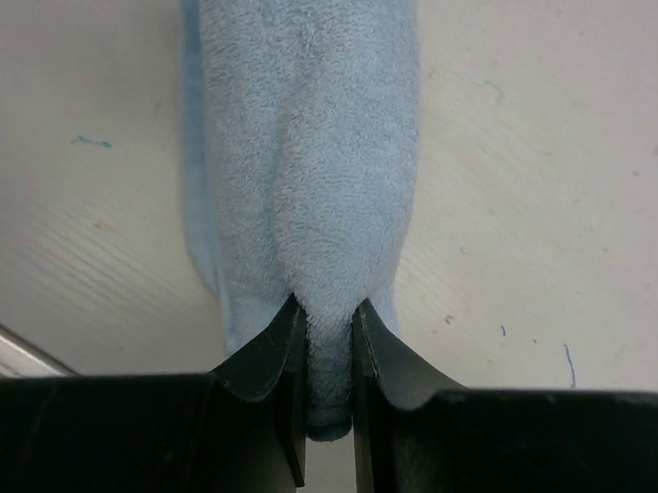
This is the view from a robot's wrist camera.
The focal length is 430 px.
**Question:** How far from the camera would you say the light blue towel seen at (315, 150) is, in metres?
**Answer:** 0.138 metres

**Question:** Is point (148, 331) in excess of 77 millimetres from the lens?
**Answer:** Yes

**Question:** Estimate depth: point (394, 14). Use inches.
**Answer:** 6.4 inches

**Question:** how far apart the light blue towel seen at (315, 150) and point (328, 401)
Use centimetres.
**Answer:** 7.7 centimetres

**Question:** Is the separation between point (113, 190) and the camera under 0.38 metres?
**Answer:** Yes

